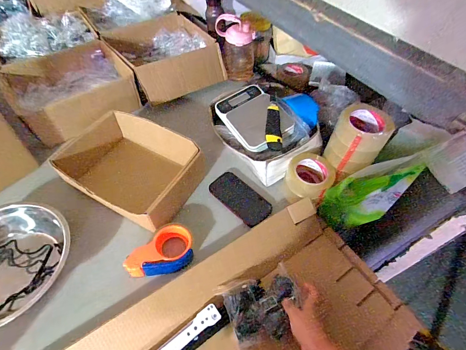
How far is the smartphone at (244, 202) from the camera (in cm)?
68.7
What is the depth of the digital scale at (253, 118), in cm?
74.2
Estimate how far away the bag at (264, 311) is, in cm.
54.3
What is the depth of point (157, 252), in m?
0.551
